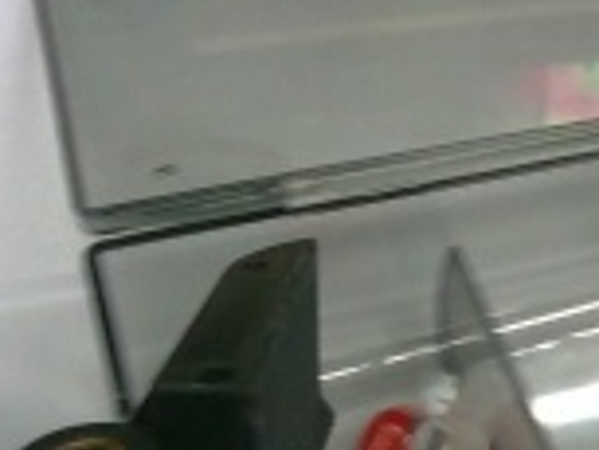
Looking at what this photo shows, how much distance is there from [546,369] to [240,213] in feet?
0.244

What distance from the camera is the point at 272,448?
0.256 ft

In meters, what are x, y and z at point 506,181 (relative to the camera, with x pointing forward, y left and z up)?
(0.192, -0.048, 0.010)

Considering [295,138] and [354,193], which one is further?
[295,138]

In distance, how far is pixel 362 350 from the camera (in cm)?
16.7

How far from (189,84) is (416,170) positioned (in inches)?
3.04

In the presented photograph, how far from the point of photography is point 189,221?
0.435 feet

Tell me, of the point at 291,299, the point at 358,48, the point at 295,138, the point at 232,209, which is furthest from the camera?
the point at 358,48

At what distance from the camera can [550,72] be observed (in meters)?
0.215

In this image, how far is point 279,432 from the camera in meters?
0.081

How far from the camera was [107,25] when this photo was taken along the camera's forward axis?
0.212 metres

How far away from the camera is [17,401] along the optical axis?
0.524ft

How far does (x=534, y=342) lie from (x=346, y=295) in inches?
1.58

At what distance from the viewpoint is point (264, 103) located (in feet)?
0.648

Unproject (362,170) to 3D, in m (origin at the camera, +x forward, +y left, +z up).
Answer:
(0.138, -0.011, 0.009)

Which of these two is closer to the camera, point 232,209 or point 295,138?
point 232,209

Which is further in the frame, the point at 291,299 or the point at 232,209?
the point at 232,209

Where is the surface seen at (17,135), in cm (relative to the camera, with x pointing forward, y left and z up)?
(19.7, 6.0, 1.9)

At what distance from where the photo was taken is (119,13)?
21.6cm

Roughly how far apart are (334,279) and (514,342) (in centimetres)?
3.9

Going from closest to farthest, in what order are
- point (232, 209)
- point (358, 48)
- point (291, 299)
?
point (291, 299) < point (232, 209) < point (358, 48)

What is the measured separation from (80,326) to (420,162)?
74mm

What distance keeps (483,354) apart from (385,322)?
0.021 meters
